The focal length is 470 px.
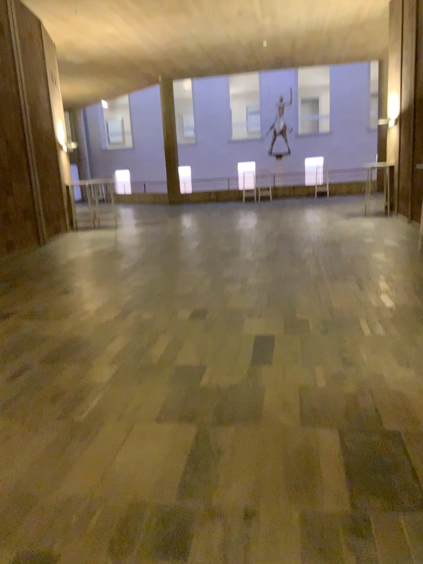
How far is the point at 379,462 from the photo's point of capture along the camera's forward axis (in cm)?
207

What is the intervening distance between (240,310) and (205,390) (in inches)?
62.1

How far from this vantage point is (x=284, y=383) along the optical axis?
9.46 feet

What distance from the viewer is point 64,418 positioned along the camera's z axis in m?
2.62

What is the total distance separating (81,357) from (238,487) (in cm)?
190

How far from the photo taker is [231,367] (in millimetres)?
3156

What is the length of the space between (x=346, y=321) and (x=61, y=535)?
2.78 m

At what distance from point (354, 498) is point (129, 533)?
0.89 meters

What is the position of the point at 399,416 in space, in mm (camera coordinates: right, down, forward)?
(985, 736, 2453)

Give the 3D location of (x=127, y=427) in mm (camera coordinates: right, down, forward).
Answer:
(-441, 808, 2498)

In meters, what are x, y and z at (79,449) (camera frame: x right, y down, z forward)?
(-0.65, 0.86, 2.32)

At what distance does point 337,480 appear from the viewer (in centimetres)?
198

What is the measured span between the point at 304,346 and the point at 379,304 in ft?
4.03

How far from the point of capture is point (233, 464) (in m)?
2.12

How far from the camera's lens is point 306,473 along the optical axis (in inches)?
80.0

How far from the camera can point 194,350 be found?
3.49 meters

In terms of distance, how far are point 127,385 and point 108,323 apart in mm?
1310

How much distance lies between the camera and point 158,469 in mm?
2119
